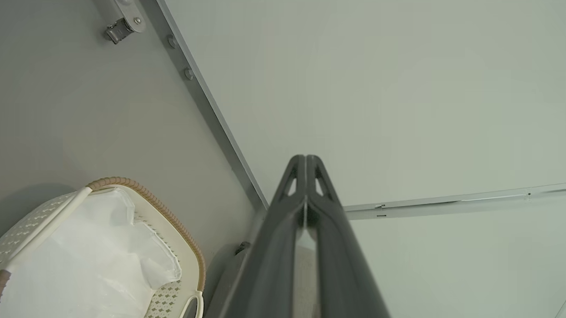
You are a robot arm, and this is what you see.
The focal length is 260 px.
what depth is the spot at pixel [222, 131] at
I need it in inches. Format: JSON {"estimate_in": 33.9}
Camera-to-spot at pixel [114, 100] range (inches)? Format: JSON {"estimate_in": 23.1}
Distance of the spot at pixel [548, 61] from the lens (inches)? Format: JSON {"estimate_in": 19.9}
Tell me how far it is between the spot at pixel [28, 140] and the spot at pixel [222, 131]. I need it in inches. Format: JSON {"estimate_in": 19.5}
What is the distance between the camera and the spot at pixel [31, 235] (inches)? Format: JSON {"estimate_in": 13.4}
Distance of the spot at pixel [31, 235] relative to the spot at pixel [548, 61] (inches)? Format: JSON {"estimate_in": 39.3}
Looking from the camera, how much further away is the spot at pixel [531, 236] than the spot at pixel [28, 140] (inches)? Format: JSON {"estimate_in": 13.1}
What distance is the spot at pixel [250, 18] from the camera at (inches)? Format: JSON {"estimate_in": 25.2}
